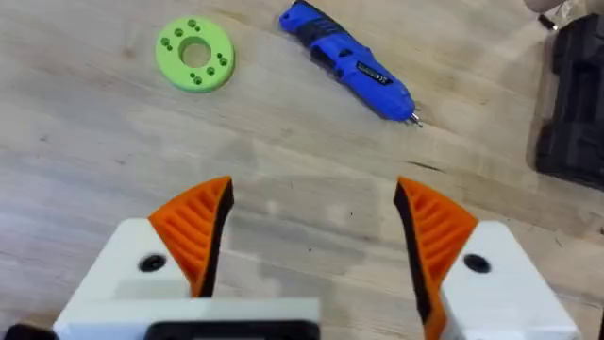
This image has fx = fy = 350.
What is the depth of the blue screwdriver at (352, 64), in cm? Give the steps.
Actual size ≈ 5.5 cm
Endpoints: (339, 81), (367, 48)
Size in pixels = √((367 − 339)² + (81 − 48)²) = 43 px
Depth = focal length × actual size ÷ size in pixels = 350 × 5.5 ÷ 43 = 44.8 cm
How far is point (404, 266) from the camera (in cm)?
48.9
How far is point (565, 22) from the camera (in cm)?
56.2
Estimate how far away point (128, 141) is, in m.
0.43
